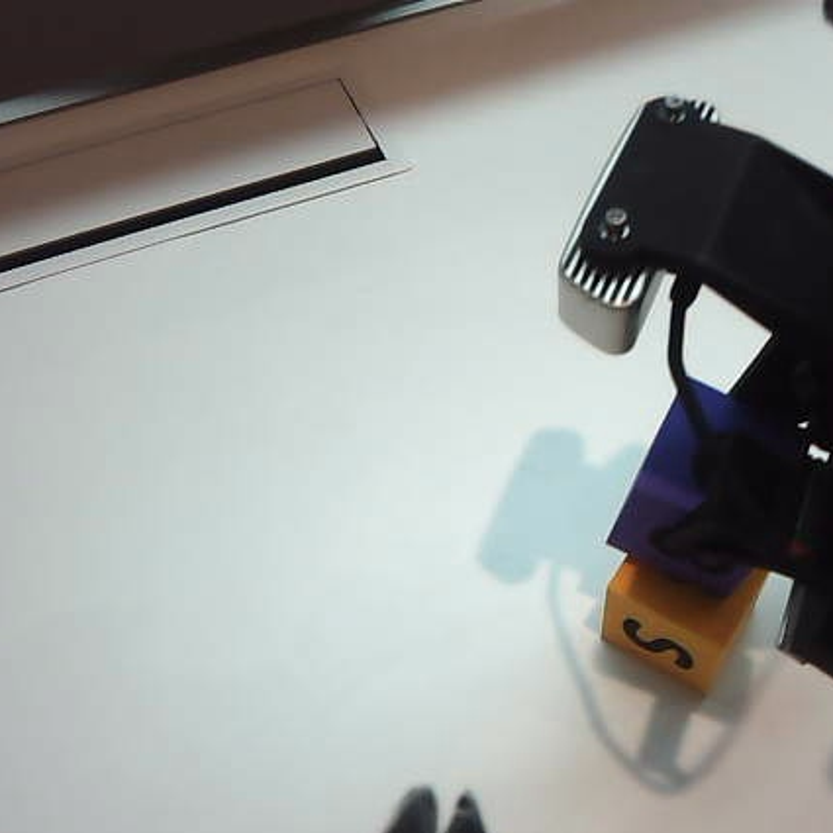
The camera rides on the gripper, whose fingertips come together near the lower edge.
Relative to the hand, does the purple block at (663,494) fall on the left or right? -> right
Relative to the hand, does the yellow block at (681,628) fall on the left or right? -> right
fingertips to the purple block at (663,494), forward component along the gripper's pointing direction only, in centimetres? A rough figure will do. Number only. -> 20
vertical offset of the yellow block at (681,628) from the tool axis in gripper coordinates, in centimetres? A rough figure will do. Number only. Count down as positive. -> 14
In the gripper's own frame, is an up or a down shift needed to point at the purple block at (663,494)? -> down
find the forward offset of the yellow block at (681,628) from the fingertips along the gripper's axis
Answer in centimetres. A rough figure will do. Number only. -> 20
